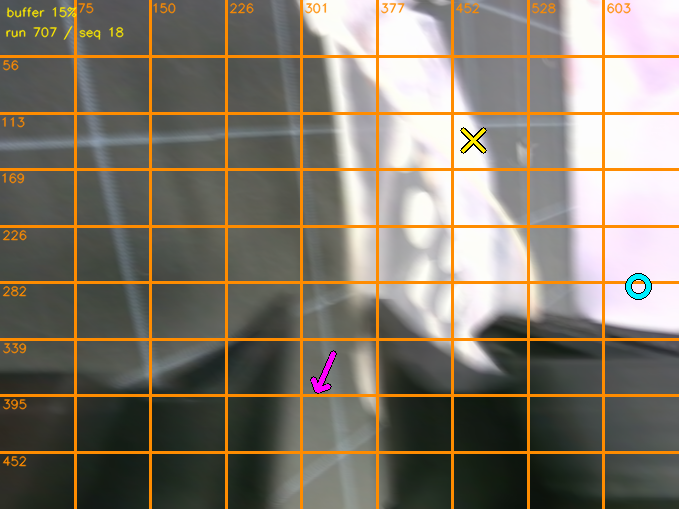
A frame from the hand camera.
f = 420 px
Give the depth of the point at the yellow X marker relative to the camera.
0.379 m.
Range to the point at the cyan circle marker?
0.587 m.
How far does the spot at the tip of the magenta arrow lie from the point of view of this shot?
0.271 m.
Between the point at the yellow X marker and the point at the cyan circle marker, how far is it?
0.396 m.
